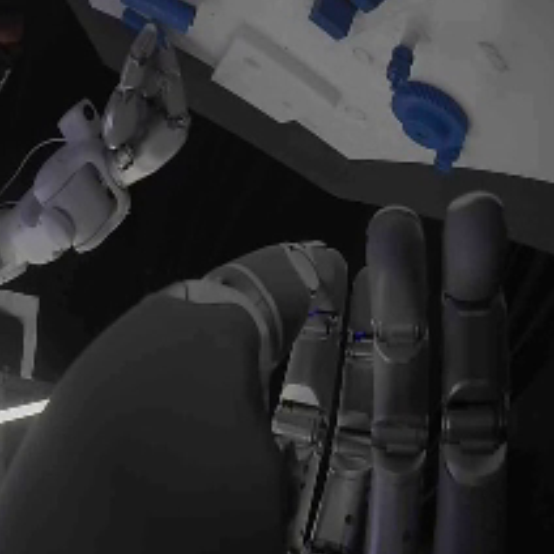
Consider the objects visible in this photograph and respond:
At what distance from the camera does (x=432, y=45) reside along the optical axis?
0.19 metres

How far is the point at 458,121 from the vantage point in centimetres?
22.0

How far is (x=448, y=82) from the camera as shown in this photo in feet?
0.68

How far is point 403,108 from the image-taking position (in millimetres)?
240

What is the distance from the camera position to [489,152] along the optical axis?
240 mm

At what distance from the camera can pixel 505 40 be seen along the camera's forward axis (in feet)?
0.49

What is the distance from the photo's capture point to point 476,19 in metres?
0.15
